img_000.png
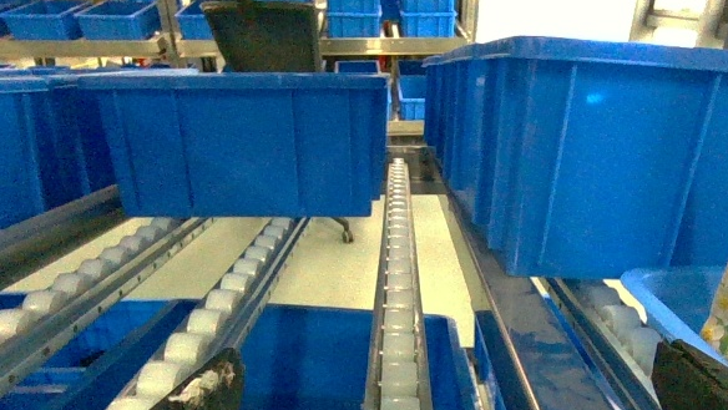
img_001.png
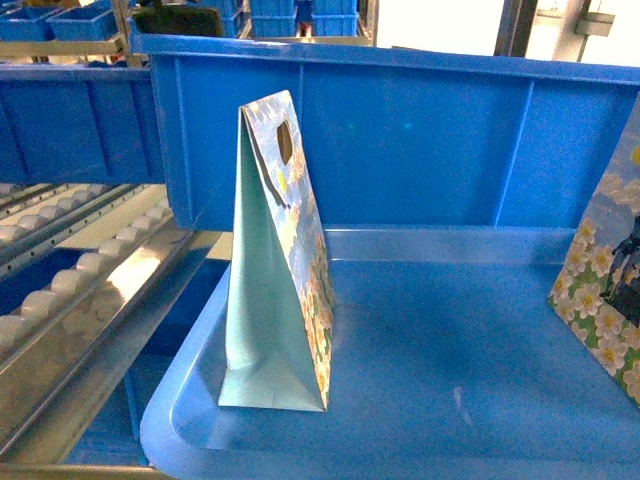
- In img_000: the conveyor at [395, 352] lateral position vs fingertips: left 0.7 in
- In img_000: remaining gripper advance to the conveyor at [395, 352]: 7.2 in
